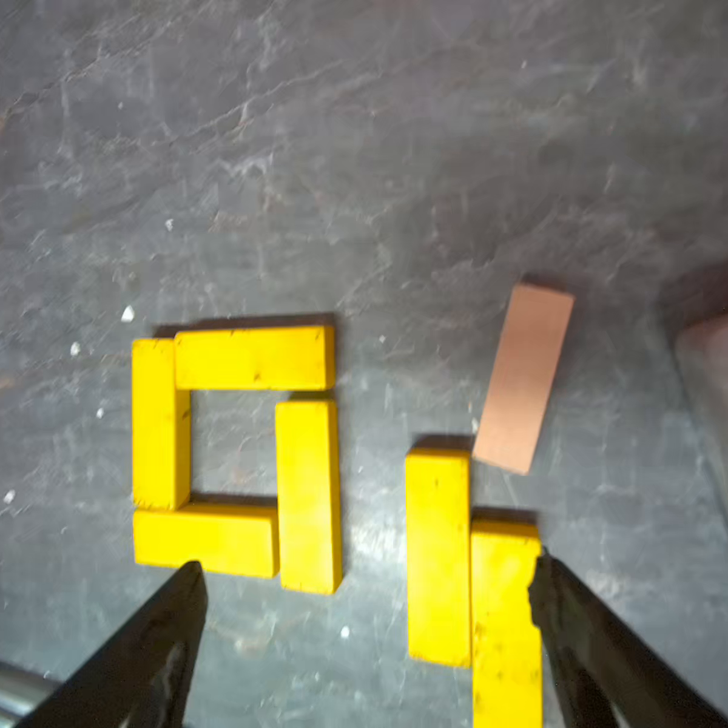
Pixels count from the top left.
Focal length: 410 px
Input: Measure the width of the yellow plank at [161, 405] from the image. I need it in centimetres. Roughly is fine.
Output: approximately 3 cm
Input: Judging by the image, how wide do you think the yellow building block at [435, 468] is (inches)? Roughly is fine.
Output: approximately 1 in
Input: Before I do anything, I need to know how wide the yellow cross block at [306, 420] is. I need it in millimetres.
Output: approximately 33 mm
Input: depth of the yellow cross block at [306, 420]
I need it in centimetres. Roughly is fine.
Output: approximately 21 cm
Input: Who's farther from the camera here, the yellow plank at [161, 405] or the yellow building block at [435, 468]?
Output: the yellow plank
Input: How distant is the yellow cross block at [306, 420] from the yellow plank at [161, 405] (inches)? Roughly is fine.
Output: approximately 4 in
